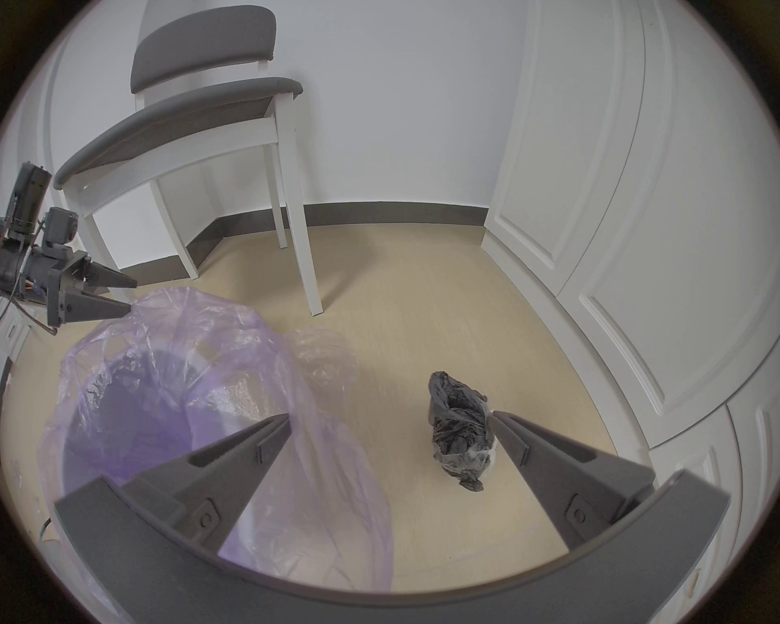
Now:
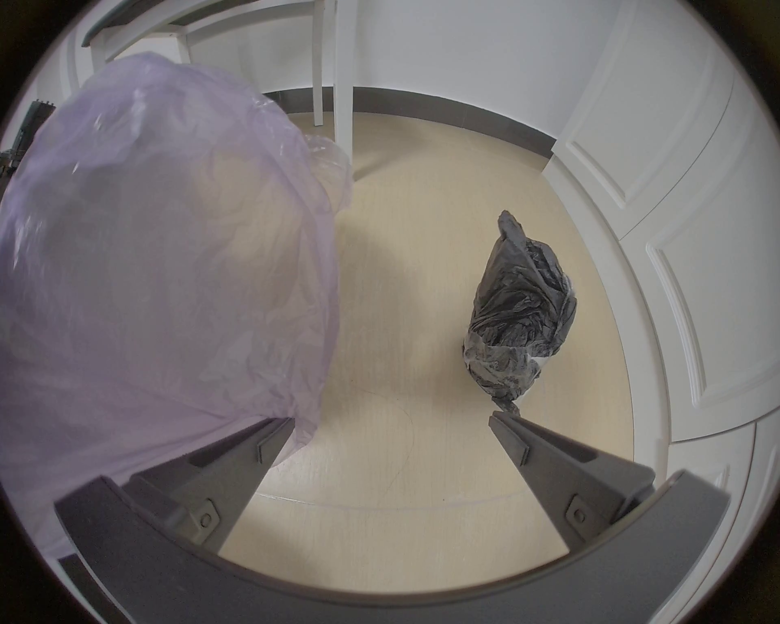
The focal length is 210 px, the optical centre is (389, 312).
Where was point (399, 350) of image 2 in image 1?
[388, 457]
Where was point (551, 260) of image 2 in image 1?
[469, 396]
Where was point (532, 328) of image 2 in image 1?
[469, 438]
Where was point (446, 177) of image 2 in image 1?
[398, 286]
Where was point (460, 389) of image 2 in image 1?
[441, 474]
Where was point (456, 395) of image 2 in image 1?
[440, 479]
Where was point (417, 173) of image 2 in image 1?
[374, 289]
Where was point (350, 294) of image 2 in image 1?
[341, 420]
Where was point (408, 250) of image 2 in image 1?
[379, 371]
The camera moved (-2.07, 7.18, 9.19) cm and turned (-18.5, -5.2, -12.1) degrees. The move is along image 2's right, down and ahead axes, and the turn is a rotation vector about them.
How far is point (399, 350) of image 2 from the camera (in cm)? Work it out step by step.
Same point in image 1: (388, 457)
Lens distortion: too large to triangulate
Estimated depth ≈ 24.3 cm
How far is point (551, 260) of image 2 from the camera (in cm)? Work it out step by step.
Same point in image 1: (469, 396)
Lens distortion: too large to triangulate
Estimated depth ≈ 11.9 cm
